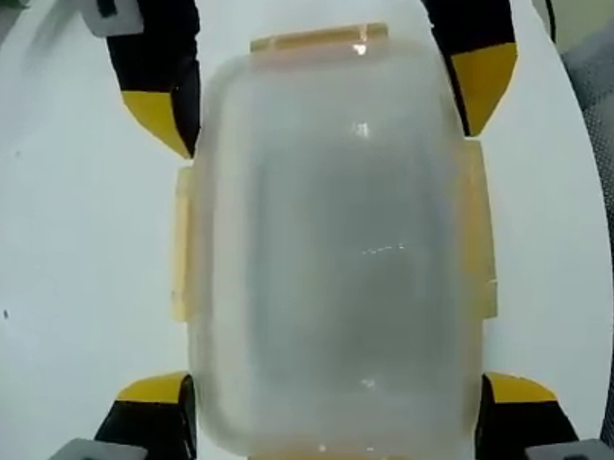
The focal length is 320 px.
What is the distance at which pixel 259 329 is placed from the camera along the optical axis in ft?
0.48

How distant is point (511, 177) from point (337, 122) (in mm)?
109

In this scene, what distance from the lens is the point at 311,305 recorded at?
0.474 feet

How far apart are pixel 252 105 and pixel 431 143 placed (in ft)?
0.30

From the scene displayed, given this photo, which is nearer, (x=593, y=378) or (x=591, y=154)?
(x=593, y=378)

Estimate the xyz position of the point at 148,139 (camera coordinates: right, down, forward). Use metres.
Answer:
(-0.129, -0.071, 0.230)

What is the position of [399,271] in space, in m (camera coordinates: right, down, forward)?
(0.040, 0.018, 0.136)

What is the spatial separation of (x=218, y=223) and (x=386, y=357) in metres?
0.10

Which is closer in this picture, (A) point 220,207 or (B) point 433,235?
(B) point 433,235

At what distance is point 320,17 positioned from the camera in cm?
21.2

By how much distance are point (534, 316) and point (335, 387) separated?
11.9cm

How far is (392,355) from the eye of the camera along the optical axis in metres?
0.13

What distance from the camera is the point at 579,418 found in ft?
0.41

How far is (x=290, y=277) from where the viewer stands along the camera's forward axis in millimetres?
148

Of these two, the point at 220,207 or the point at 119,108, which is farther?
the point at 119,108

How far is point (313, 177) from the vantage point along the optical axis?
0.15 m

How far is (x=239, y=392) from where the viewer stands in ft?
0.46
